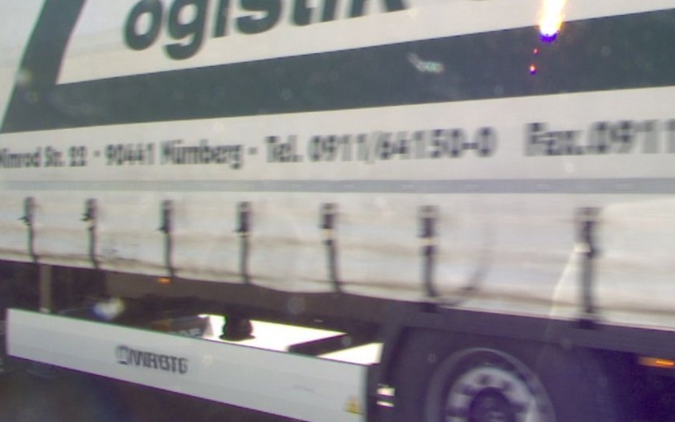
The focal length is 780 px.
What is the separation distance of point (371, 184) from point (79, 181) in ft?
7.24

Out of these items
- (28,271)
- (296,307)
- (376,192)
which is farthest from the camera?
(28,271)

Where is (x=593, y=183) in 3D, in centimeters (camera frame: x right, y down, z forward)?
(86, -9, 254)

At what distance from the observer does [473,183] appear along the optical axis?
9.76 ft

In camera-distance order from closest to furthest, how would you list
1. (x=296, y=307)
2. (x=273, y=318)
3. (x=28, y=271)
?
(x=296, y=307), (x=273, y=318), (x=28, y=271)

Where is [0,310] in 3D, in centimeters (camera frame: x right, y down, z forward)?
(-231, 66, 616)

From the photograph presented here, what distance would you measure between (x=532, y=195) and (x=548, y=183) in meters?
0.08

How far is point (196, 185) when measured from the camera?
4.16 m

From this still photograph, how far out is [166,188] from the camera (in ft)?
14.2

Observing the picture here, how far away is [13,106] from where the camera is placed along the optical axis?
540 cm

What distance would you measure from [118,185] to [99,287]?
1125mm

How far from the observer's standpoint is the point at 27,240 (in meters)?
5.24

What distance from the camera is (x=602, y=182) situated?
2514mm

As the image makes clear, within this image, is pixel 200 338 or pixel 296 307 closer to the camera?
pixel 296 307

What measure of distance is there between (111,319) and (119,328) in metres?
0.85

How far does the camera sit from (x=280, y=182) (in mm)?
3734

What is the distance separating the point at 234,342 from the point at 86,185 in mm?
3126

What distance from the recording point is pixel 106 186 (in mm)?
4719

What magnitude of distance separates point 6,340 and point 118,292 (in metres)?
1.06

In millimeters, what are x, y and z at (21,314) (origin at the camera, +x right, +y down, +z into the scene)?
(-2230, 720, 6299)

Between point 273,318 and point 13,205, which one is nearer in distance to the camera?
point 273,318

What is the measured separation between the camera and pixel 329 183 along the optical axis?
3.62 m

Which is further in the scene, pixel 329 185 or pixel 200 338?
pixel 200 338
